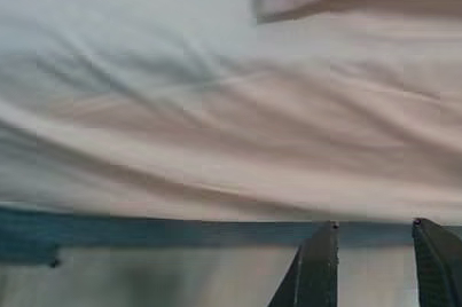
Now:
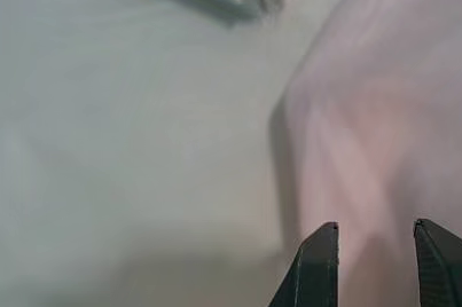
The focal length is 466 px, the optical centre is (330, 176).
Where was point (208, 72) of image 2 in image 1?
out of view
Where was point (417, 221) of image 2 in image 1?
on the gripper
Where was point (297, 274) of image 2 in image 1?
on the gripper
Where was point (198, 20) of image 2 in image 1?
out of view
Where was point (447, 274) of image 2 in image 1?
on the gripper
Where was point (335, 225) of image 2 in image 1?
on the gripper
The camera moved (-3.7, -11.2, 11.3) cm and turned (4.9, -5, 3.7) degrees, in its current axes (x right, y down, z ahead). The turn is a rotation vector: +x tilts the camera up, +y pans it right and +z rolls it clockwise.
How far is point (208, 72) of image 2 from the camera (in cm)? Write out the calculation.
Same point in image 1: out of view, so can't triangulate
Depth: about 22.0 cm
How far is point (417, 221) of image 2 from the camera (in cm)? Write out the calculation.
Same point in image 1: it moves with the camera, so can't triangulate
Depth: about 10.7 cm
